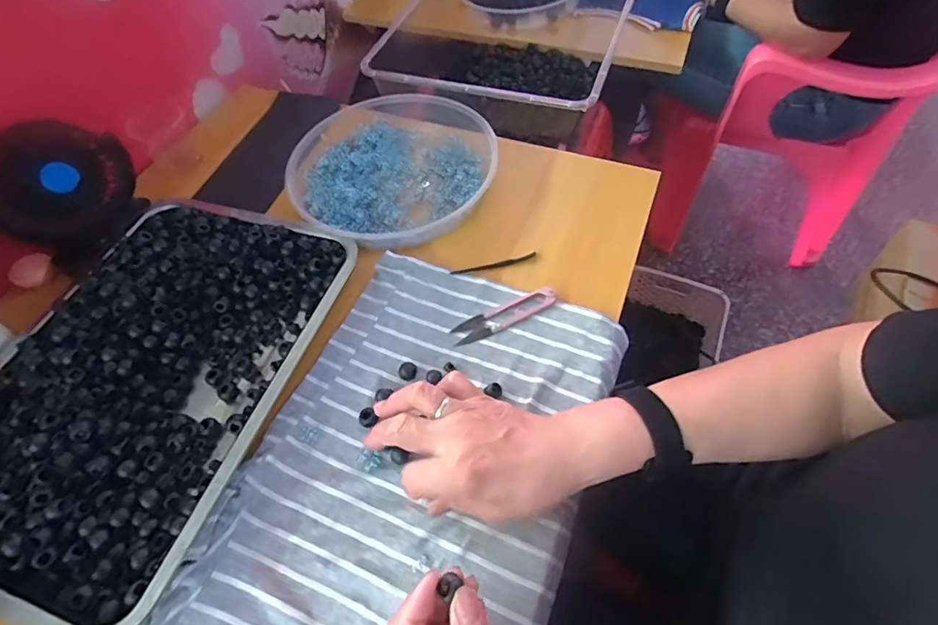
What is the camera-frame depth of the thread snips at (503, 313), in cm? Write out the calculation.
Edges: (452, 334), (554, 292)
Actual span across the view ≈ 10.2 cm
Span in pixels = √((554 − 452)² + (334 − 292)²) = 110 px
Focal length ≈ 510 px
Depth = focal length × actual span / span in pixels = 510 × 10.2 / 110 = 47.3 cm
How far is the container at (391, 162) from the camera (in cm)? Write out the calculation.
Edges: (284, 172), (496, 170)
Actual span across the view ≈ 23.7 cm
Span in pixels = √((496 − 284)² + (172 − 170)²) = 212 px
Depth = focal length × actual span / span in pixels = 510 × 23.7 / 212 = 57.0 cm
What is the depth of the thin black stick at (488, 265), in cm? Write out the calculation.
Edges: (452, 274), (536, 255)
Actual span across the view ≈ 8.7 cm
Span in pixels = √((536 − 452)² + (274 − 255)²) = 86 px
Depth = focal length × actual span / span in pixels = 510 × 8.7 / 86 = 51.6 cm
